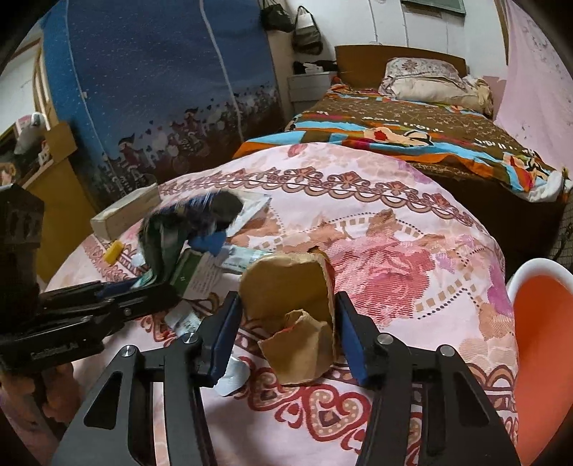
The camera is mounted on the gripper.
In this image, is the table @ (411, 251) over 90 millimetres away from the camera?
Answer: yes
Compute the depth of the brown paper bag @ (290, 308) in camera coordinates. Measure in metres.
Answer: Somewhere near 0.105 metres.
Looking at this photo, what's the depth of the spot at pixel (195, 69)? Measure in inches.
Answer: It's about 30.5 inches away.
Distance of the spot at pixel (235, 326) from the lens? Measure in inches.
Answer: It's about 3.8 inches away.
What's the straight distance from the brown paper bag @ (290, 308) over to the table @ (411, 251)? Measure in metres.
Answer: Best guess: 0.099 metres.
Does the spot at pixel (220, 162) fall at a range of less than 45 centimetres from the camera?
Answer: no
